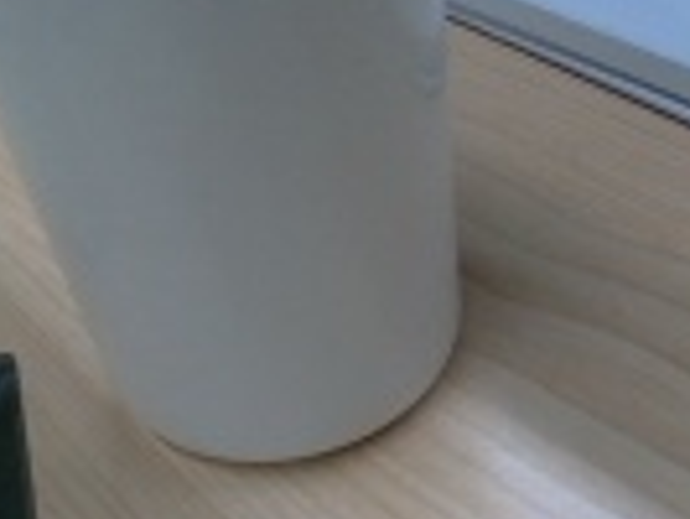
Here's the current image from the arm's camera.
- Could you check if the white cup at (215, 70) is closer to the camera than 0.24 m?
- yep
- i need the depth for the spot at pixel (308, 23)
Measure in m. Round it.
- approx. 0.14 m
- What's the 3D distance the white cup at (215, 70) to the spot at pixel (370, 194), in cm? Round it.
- approx. 3 cm
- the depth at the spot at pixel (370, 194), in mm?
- approx. 165 mm
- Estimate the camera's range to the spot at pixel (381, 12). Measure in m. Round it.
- approx. 0.15 m
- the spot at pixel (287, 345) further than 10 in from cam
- nope
